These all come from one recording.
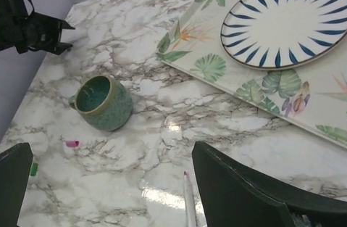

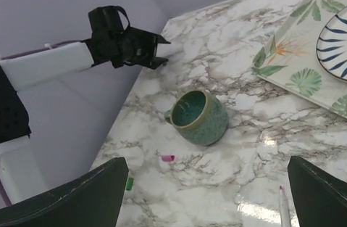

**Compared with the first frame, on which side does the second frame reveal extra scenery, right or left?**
left

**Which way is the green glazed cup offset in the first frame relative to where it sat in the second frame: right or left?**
left

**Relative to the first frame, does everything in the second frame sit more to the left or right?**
right

